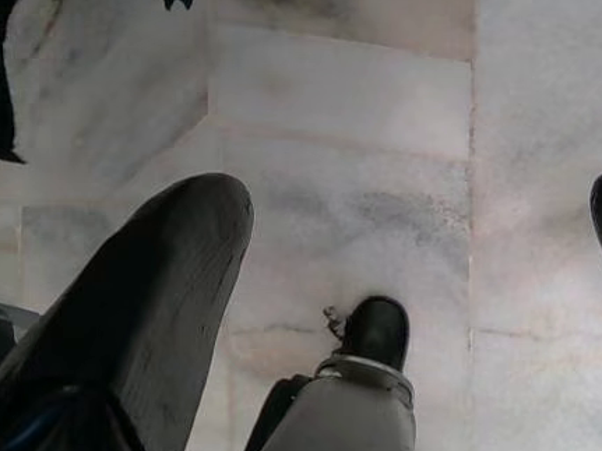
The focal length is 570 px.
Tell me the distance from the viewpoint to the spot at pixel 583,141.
57.9 centimetres
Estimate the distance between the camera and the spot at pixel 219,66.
65.2 centimetres
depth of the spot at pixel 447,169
60.6 centimetres
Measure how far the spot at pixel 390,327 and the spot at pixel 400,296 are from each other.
3.8 centimetres
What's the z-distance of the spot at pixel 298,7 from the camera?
63.4 centimetres
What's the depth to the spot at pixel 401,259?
61.6 centimetres
